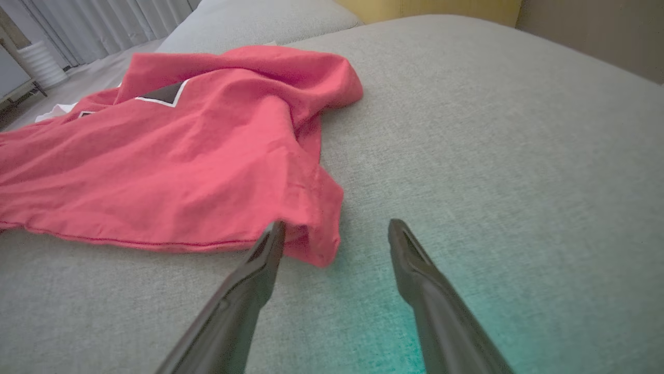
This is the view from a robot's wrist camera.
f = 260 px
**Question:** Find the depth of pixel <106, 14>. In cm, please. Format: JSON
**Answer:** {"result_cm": 259.1}

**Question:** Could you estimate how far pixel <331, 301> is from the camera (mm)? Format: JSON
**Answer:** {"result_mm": 112}

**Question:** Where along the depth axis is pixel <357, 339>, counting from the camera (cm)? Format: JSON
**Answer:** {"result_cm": 10.2}

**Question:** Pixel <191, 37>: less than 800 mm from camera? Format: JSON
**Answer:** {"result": true}

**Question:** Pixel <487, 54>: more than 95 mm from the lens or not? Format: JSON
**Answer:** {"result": true}

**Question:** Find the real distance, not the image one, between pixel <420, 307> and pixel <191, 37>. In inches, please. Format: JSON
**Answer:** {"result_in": 29.4}

